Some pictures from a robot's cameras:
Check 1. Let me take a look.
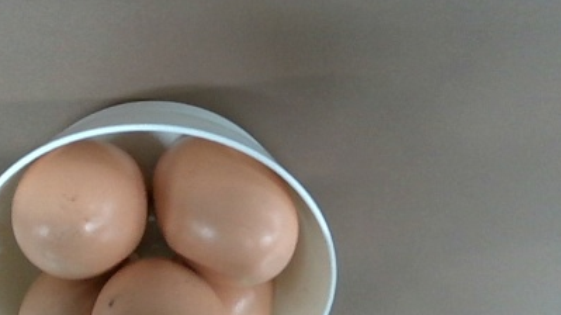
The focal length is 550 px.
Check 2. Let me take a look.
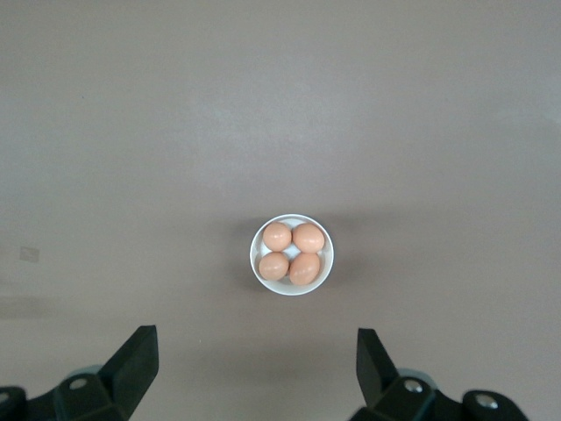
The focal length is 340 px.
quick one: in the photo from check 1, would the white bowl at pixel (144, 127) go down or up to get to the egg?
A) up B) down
B
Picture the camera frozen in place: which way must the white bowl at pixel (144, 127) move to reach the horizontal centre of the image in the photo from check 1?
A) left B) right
B
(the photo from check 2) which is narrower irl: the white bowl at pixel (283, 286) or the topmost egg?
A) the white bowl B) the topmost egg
B
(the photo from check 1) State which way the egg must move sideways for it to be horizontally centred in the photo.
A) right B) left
A
